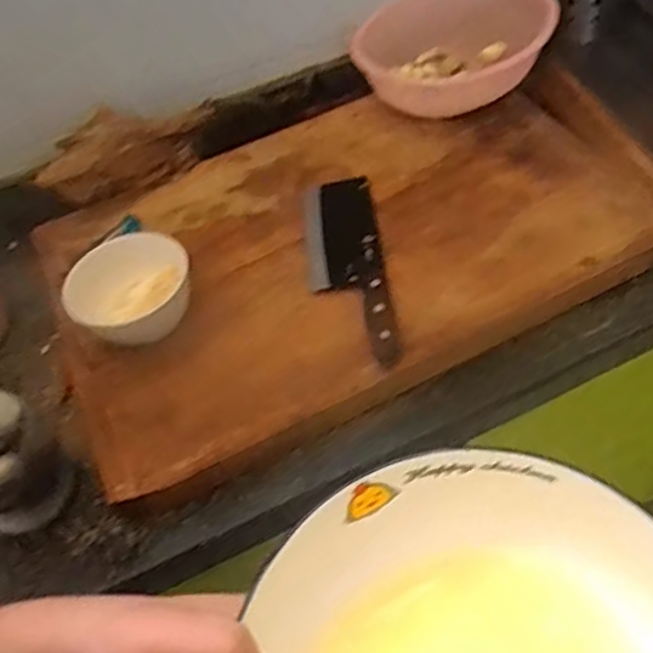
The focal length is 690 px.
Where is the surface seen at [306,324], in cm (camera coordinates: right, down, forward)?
(-2.0, -0.2, 72.4)

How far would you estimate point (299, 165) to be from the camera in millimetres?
892

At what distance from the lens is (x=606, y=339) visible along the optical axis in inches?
27.78

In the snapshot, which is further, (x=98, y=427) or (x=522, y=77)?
(x=522, y=77)

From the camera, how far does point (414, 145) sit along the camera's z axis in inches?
34.51

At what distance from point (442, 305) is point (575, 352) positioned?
0.15 metres

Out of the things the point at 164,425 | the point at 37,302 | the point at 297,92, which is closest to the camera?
the point at 164,425

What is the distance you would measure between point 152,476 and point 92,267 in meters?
0.23

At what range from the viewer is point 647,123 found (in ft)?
3.10

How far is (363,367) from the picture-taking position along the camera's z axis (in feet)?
2.21

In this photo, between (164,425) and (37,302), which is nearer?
(164,425)

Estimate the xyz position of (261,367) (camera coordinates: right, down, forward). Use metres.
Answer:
(-0.065, 0.041, 0.706)

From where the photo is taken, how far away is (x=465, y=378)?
697 millimetres

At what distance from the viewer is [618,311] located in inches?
28.24

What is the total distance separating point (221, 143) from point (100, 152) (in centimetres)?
15.4

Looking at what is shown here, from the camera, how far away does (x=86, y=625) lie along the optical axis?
0.31 meters

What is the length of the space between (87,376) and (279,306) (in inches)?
8.29

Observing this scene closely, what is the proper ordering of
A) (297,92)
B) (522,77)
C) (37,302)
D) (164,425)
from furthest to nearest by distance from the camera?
(297,92) → (522,77) → (37,302) → (164,425)

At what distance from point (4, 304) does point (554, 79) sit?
0.74 m

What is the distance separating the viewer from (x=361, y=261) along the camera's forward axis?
0.76m

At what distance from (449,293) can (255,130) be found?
0.40m

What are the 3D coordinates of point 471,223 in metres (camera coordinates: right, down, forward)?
(0.166, -0.117, 0.778)

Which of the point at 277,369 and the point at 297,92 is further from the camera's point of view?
the point at 297,92
